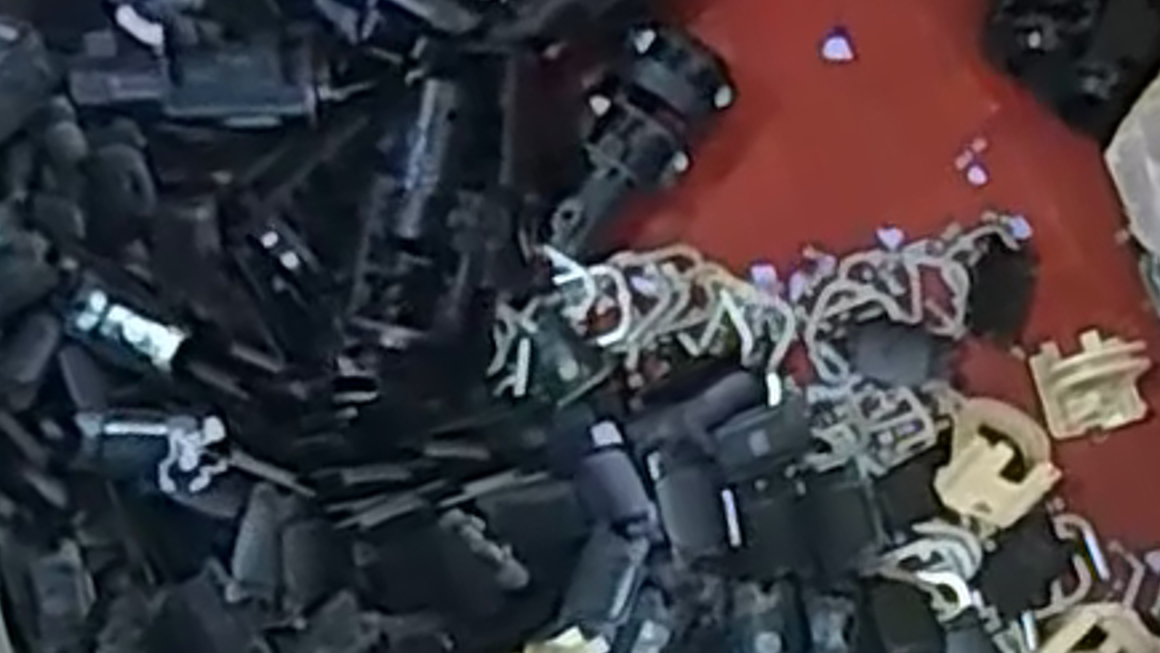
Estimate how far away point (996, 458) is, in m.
0.33
